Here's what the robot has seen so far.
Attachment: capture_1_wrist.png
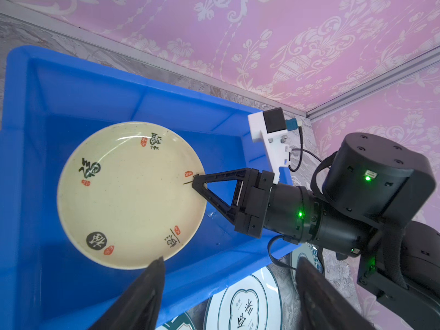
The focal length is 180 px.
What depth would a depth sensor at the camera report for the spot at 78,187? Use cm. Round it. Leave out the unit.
19
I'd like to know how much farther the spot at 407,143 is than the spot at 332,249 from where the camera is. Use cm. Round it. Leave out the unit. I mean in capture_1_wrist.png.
34
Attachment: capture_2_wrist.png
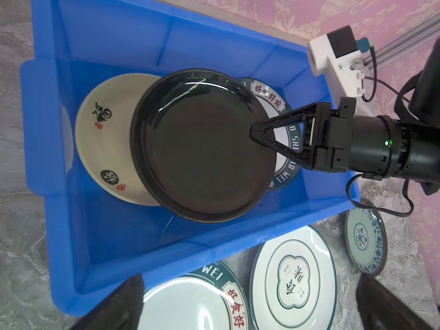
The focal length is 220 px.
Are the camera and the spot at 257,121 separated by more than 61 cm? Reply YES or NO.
NO
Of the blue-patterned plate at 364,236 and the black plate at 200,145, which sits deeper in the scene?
blue-patterned plate
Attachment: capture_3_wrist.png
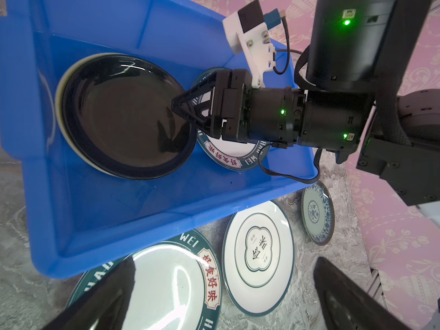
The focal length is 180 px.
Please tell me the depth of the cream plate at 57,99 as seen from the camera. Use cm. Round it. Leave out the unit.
19
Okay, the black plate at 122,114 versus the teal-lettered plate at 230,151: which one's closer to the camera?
black plate
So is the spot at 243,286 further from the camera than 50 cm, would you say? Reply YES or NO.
NO
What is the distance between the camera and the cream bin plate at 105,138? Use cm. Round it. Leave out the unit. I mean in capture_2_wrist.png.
26
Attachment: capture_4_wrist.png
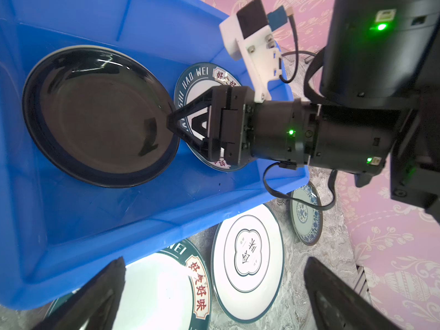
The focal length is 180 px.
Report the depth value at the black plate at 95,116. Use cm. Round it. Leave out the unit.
20
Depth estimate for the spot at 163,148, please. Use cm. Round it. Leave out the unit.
23
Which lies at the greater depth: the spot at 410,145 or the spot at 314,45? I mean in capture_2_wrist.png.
spot at 314,45
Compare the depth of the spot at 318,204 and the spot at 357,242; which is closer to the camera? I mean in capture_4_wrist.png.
spot at 318,204
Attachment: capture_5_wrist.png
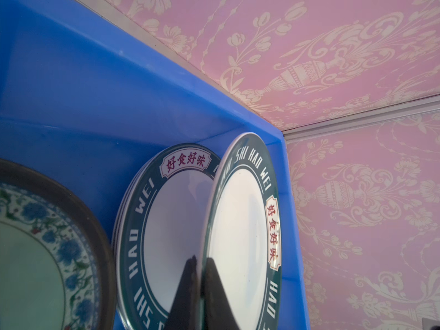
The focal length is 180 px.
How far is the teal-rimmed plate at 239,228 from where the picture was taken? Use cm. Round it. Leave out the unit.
17
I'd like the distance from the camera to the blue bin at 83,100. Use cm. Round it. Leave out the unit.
9
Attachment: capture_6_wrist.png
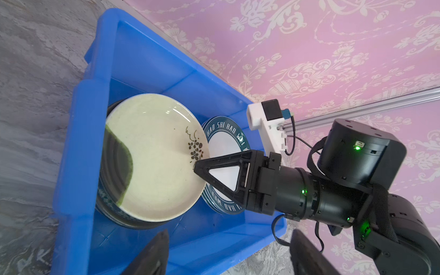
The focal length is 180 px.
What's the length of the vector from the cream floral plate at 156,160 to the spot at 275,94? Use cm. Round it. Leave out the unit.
48
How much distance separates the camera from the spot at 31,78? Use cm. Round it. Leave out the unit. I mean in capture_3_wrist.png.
13
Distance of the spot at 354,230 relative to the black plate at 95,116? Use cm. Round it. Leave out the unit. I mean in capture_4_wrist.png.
84
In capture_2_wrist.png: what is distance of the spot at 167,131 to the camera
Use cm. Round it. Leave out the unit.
22
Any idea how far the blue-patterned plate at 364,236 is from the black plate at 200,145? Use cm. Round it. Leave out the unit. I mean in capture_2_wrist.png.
43
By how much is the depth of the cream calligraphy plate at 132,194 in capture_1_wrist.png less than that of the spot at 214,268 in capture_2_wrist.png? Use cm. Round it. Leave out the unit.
7
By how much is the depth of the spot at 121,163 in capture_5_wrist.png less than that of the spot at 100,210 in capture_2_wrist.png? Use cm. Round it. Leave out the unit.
10
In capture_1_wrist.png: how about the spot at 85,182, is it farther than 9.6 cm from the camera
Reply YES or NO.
YES
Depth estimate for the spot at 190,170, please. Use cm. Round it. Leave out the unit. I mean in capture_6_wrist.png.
27
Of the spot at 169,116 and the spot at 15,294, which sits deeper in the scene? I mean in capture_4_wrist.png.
spot at 169,116
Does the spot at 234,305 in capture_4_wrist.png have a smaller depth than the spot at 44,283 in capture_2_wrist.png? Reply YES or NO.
NO
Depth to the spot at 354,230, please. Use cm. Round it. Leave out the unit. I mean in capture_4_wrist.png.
69
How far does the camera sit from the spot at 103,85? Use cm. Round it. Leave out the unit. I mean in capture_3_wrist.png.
22
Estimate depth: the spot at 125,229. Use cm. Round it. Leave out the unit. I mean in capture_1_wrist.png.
21
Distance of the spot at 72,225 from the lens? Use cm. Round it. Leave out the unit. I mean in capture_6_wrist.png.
12
